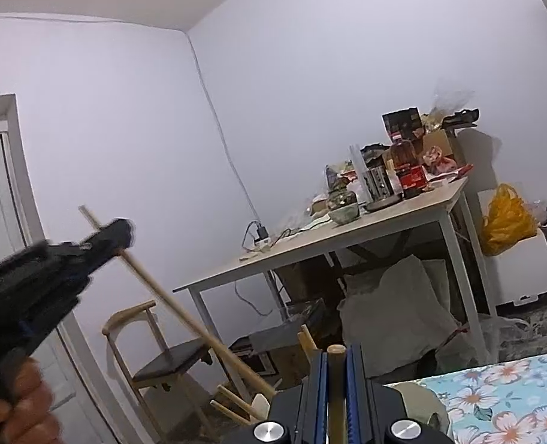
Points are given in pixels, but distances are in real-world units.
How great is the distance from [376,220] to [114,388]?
1.496 meters

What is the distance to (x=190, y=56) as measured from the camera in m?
2.962

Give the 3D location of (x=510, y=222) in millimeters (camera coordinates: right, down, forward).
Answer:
(1183, -31, 1583)

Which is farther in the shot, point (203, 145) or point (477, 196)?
point (203, 145)

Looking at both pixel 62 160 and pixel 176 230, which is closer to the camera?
pixel 62 160

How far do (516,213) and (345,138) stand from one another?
3.974 feet

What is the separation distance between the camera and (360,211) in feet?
4.931

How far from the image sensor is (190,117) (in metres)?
2.740

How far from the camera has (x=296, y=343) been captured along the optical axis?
1.502m

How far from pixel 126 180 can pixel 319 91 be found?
1390 mm

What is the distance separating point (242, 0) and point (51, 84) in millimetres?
1648

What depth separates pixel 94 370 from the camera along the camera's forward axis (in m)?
1.627

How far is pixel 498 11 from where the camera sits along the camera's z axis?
167.5 centimetres

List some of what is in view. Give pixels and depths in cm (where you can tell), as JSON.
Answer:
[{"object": "spoon", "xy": [224, 355]}, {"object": "chair", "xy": [157, 353]}, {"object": "floral cloth", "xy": [546, 425], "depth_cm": 27.3}]

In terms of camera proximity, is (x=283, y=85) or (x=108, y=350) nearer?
(x=108, y=350)

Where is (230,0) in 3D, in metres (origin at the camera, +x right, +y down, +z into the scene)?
(-0.436, -1.893, 2.740)

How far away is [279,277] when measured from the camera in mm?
2166

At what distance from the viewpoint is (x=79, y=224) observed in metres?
1.809
